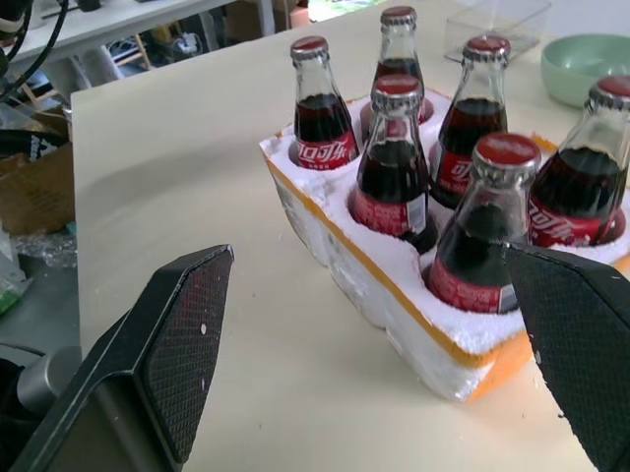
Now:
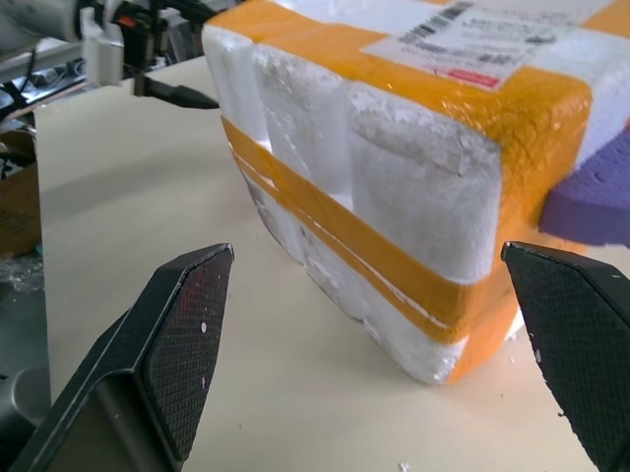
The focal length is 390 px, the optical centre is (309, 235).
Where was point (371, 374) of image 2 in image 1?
[391, 384]
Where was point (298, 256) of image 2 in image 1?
[324, 259]
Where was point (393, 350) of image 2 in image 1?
[414, 363]
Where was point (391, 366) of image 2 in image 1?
[411, 378]
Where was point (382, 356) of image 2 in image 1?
[403, 367]
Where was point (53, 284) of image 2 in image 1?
[85, 272]
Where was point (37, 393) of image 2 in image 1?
[68, 373]
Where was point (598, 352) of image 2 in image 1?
on the gripper
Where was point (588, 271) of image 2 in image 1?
on the gripper
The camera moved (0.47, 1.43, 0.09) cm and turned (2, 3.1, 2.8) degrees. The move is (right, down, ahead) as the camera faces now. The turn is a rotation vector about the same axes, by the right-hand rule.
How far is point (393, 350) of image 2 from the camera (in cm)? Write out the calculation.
Same point in image 1: (414, 363)
Lens distortion: small
With the camera's turn undone = (414, 363) rotated by (-2, -3.1, -2.8) degrees = (399, 372)
Disparity in y = 372 − 350 = 22 px
Pixels from centre = 372 − 235 = 137 px
Depth = (focal length × move down − pixels from centre × move ahead) ÷ disparity = (390 × 1.43 − 137 × 0.09) ÷ 22 = (557.7 − 12.33) ÷ 22 = 545.37 ÷ 22 = 24.8 cm
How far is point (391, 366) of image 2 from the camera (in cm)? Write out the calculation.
Same point in image 1: (411, 378)
Lens distortion: small
With the camera's turn undone = (411, 378) rotated by (-2, -3.1, -2.8) degrees = (397, 387)
Disparity in y = 387 − 366 = 21 px
Pixels from centre = 387 − 235 = 152 px
Depth = (focal length × move down − pixels from centre × move ahead) ÷ disparity = (390 × 1.43 − 152 × 0.09) ÷ 21 = (557.7 − 13.68) ÷ 21 = 544.02 ÷ 21 = 25.9 cm
